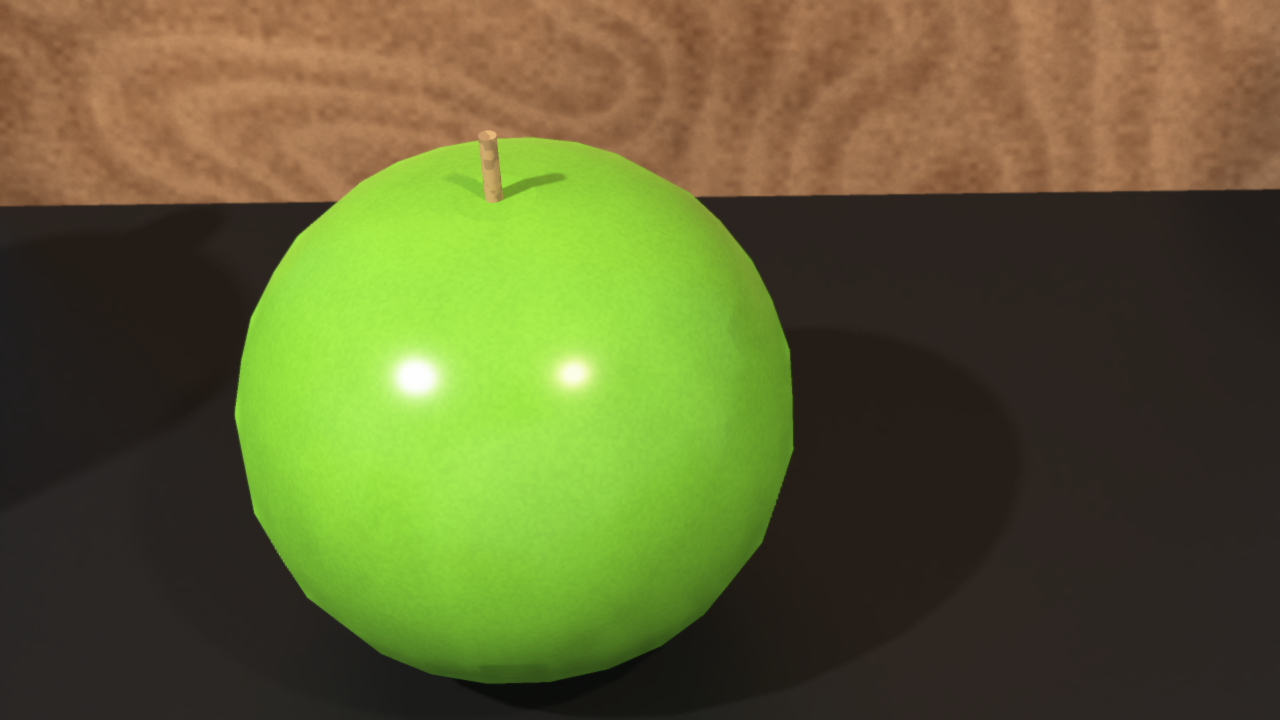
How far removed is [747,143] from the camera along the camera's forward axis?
1.510 ft

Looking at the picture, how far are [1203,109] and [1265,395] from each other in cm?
6.4

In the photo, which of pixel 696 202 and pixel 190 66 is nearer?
pixel 696 202

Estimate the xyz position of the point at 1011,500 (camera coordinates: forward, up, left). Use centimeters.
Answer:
(39.5, -2.3, -6.0)

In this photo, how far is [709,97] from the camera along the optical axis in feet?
1.491

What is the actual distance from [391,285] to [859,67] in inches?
5.79

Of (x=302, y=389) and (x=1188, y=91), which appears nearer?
(x=302, y=389)

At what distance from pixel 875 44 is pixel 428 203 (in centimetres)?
13.4

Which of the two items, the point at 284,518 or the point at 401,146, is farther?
the point at 401,146

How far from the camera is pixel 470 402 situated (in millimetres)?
321

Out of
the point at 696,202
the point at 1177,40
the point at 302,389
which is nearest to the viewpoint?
the point at 302,389

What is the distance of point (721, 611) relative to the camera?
1.242ft

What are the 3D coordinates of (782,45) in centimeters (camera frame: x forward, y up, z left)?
(44.7, 5.7, -2.6)

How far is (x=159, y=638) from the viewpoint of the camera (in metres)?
0.381

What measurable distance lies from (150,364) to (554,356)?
0.449ft

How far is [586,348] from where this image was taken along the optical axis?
1.061ft

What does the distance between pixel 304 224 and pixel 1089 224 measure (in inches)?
5.84

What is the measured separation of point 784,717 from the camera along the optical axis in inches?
14.19

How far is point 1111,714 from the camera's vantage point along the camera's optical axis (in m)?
0.357

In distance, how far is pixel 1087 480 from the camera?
0.398m

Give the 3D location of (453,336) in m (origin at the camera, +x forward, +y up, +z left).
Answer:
(0.323, 0.003, 0.025)

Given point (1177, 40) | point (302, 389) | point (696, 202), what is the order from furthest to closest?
point (1177, 40) > point (696, 202) > point (302, 389)

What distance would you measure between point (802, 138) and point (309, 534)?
0.521 feet
